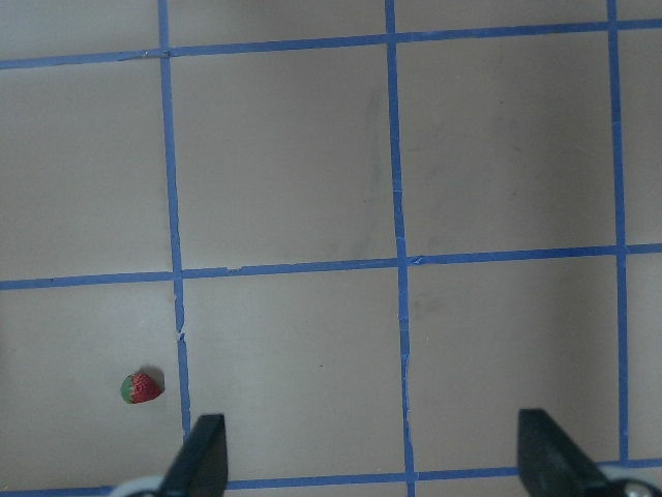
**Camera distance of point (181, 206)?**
Approximately 51.7 centimetres.

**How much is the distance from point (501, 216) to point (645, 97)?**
Approximately 19.8 centimetres.

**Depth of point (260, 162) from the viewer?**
Approximately 51.4 centimetres.

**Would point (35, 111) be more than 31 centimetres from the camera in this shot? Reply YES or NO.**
YES.

